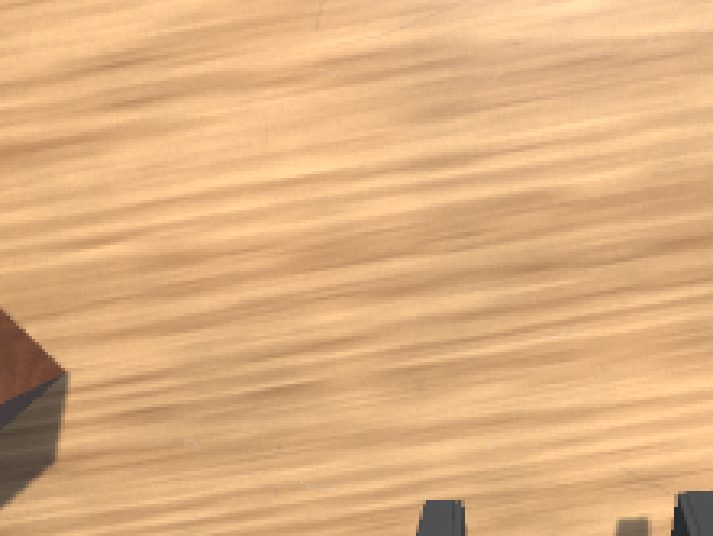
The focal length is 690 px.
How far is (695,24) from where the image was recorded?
0.124 m

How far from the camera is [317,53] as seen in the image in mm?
139

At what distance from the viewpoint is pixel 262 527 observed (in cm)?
15.6

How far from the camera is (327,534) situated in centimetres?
15.4

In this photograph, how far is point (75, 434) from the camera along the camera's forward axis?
0.161 m

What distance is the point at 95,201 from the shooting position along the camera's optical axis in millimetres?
152

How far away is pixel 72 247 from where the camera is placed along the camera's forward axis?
0.506 feet

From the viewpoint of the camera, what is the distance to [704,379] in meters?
0.132

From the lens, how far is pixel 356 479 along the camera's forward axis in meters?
0.150

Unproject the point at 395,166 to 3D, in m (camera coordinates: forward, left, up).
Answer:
(0.139, -0.009, 0.019)
